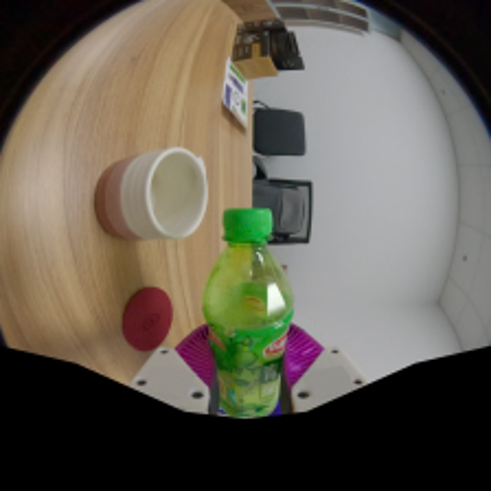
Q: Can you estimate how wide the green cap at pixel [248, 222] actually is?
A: ~1.7 cm
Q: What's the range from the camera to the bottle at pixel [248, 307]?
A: ~9.1 cm
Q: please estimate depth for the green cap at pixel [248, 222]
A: ~9.5 cm
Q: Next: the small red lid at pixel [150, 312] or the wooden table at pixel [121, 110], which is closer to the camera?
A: the wooden table
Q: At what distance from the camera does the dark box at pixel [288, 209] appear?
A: ~106.1 cm
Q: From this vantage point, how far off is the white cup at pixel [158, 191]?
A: ~18.6 cm
